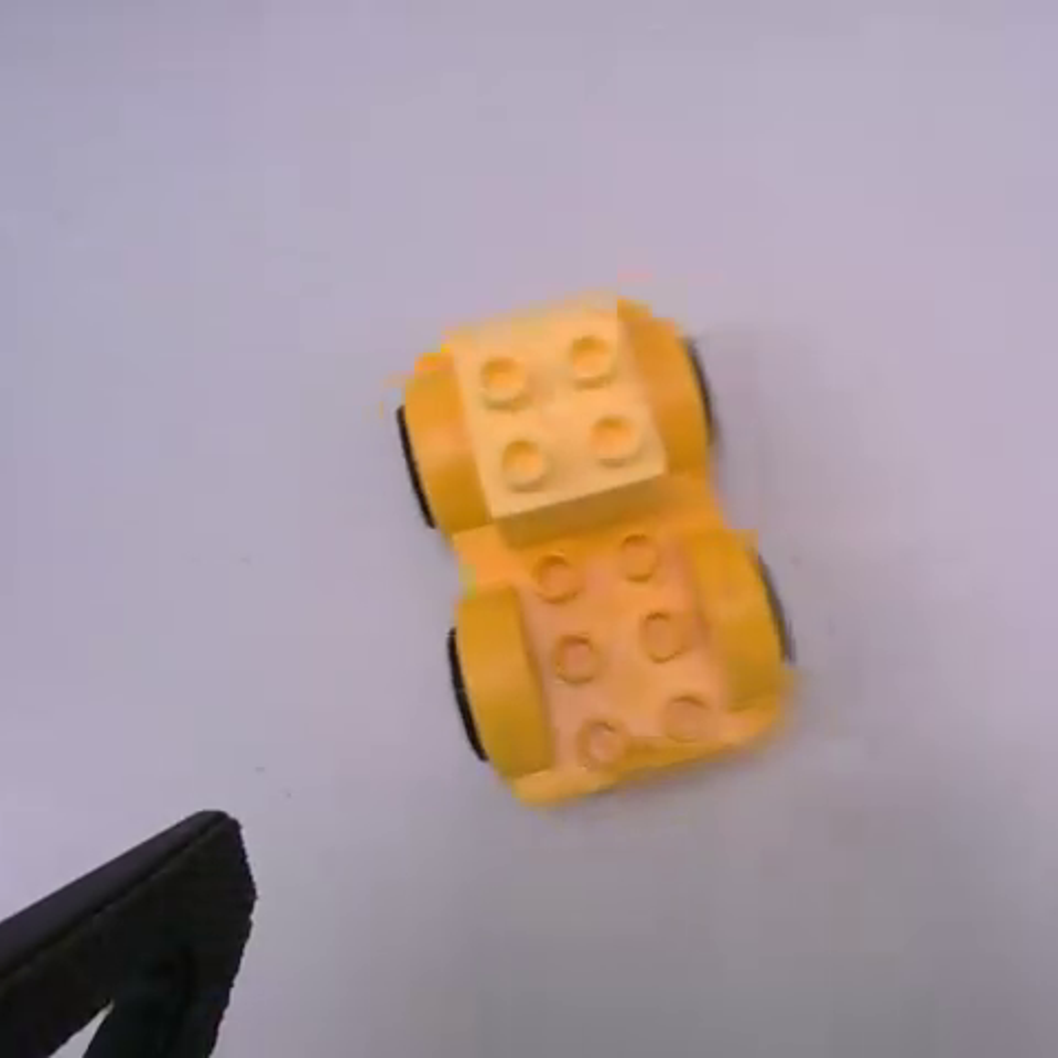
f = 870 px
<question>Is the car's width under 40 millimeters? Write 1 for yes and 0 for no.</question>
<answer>0</answer>
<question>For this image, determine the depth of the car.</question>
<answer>approx. 159 millimeters</answer>
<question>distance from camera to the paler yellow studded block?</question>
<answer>approx. 153 millimeters</answer>
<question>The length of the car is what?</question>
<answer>approx. 88 millimeters</answer>
